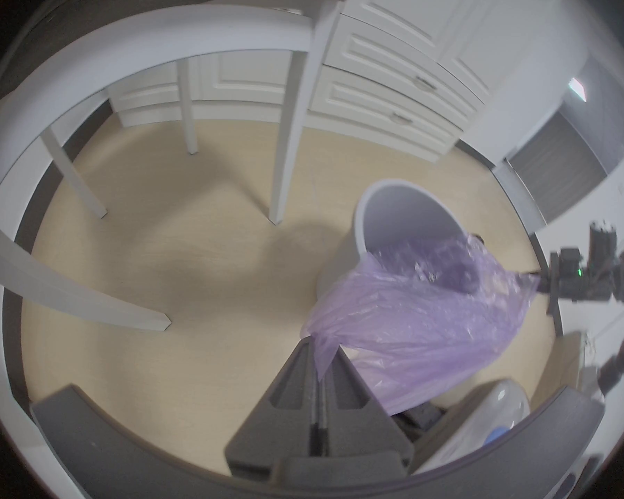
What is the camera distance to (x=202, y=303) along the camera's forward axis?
0.31 meters

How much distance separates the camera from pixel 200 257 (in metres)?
0.35

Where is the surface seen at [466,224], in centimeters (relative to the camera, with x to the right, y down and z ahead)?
(76.0, -12.1, 70.4)

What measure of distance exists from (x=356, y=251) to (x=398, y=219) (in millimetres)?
181

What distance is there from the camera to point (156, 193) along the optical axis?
0.38 metres

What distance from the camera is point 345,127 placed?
2.227 feet

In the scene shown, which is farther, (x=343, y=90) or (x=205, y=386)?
(x=343, y=90)

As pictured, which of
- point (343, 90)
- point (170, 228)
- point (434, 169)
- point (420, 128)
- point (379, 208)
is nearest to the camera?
point (379, 208)

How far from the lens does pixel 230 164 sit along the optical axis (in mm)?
478

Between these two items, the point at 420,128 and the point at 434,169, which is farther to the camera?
the point at 434,169

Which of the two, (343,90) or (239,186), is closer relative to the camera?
(239,186)

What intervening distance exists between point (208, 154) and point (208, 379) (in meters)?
0.59

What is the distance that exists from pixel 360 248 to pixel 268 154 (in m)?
0.52

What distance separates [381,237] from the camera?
33.8cm

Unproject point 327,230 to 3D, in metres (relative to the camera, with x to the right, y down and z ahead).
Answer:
(0.040, -0.050, 0.464)

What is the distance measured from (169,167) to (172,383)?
55.2 cm

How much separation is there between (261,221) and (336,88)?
1.846 ft

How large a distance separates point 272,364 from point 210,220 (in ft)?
1.12

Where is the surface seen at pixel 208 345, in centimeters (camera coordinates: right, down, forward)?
(-19.4, 18.0, 28.6)

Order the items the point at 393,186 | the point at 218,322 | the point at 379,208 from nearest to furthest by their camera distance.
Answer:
1. the point at 393,186
2. the point at 379,208
3. the point at 218,322

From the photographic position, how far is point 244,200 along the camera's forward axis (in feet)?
1.44

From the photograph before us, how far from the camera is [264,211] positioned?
438 mm

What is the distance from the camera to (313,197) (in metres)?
0.50
